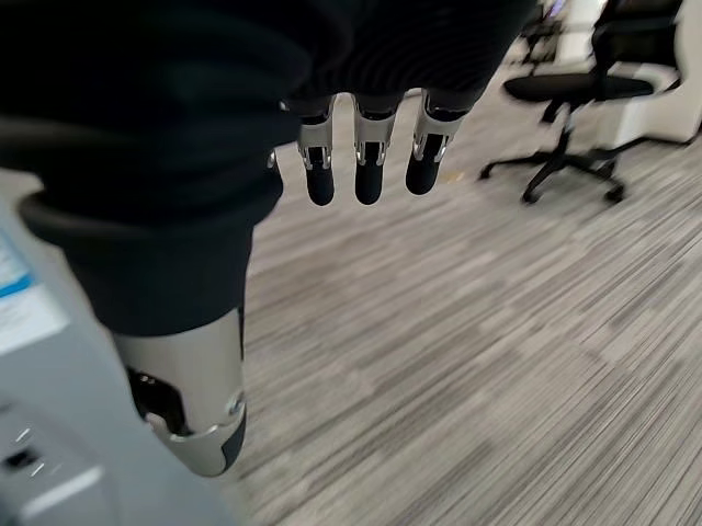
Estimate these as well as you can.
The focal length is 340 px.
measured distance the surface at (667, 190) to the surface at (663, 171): 18.4 cm.
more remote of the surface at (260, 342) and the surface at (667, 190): The surface at (667, 190).
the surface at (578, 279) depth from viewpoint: 92.8 cm.
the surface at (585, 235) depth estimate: 106.7 cm.
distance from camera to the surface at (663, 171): 135.5 cm.
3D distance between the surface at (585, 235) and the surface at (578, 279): 23.0 cm.
